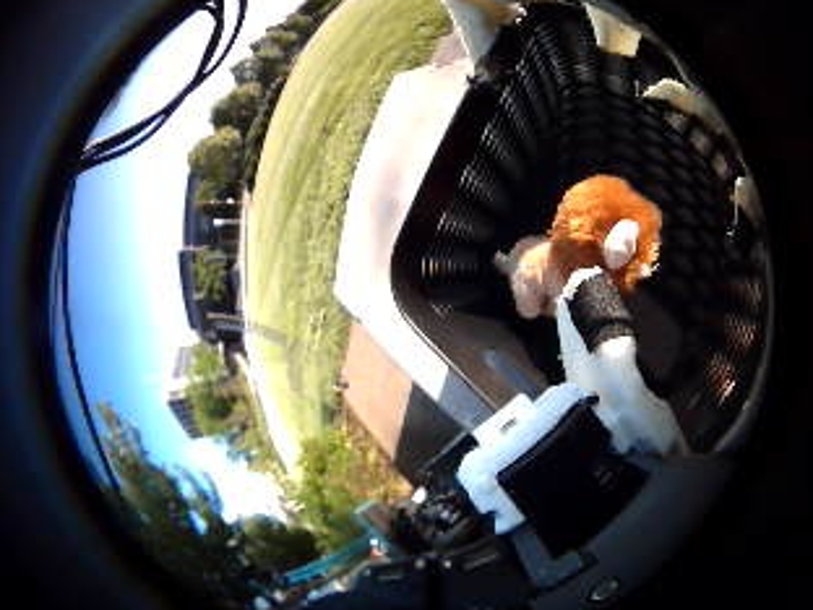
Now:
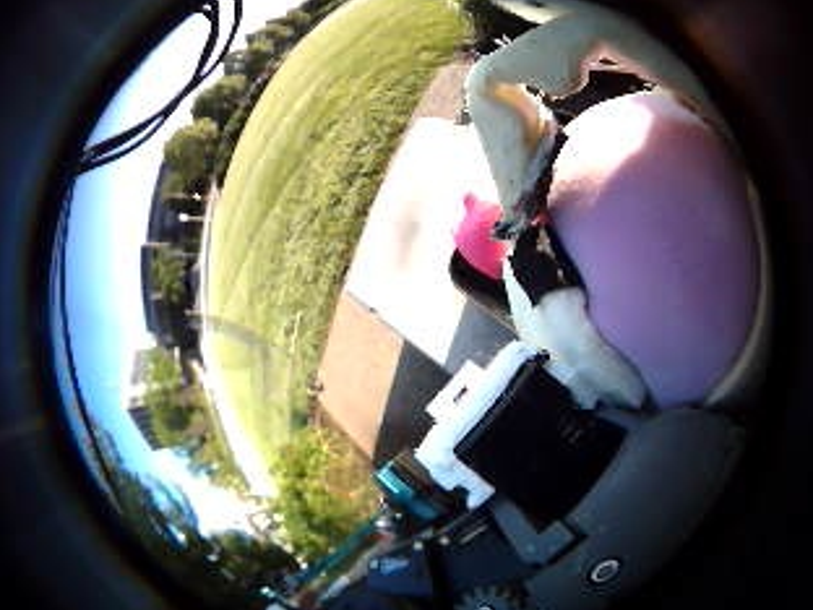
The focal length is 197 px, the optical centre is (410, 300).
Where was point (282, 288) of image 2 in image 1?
[308, 285]
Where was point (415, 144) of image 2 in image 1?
[392, 104]
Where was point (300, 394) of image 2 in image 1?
[328, 390]
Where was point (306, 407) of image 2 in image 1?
[333, 403]
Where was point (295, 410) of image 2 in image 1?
[324, 405]
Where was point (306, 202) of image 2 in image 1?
[322, 197]
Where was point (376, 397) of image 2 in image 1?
[397, 400]
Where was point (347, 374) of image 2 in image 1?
[369, 373]
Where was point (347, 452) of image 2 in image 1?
[370, 450]
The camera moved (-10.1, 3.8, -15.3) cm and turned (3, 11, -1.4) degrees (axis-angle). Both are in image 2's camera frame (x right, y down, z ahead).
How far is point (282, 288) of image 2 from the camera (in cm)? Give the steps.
Same point in image 1: (308, 285)
Lens distortion: too large to triangulate
Depth ≈ 198.9 cm
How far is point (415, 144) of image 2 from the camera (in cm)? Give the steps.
Same point in image 1: (392, 104)
Lens distortion: too large to triangulate
Depth ≈ 46.5 cm
